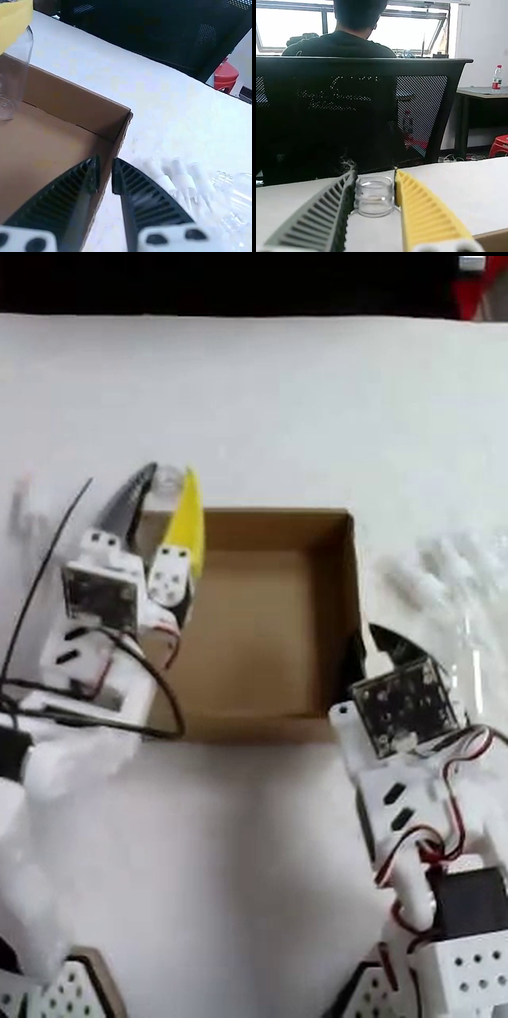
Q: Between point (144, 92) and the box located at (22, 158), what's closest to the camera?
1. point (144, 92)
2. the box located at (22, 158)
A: 2
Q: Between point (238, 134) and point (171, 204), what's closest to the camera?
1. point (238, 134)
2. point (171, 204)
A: 2
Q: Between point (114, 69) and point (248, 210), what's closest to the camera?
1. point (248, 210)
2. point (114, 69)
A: 1
